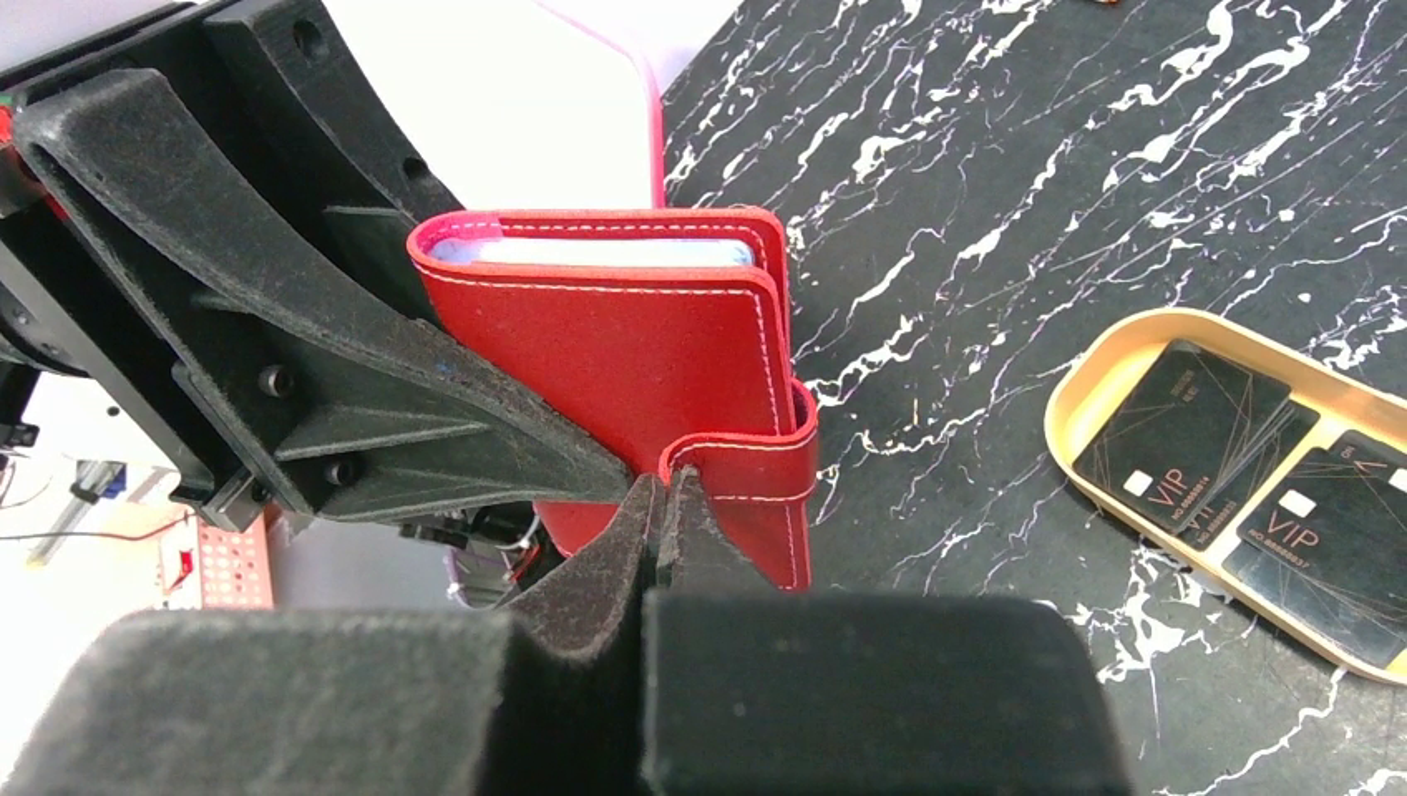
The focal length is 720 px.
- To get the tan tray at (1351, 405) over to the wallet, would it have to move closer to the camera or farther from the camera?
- Closer
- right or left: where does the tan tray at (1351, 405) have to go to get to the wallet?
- Left
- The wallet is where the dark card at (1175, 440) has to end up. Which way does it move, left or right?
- Left
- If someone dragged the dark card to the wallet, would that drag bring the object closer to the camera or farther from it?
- Closer
